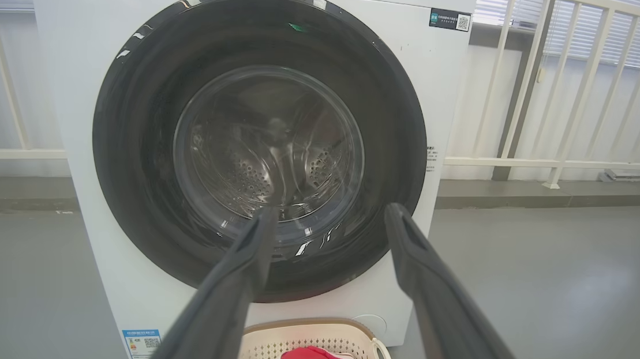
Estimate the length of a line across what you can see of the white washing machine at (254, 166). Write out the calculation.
Physical size ≈ 59.8 cm
Opposite edges: (70, 166), (441, 166)
Size in the image = 441 - 70 = 371 px
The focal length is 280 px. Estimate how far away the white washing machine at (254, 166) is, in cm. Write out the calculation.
Depth = focal length · physical size / size in the image = 280 · 59.8 / 371 = 45.1 cm
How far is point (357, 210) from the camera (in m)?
0.495
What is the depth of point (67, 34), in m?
0.348
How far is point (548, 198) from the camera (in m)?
1.591
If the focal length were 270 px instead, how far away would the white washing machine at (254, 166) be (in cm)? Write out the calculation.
Depth = focal length · physical size / size in the image = 270 · 59.8 / 371 = 43.5 cm
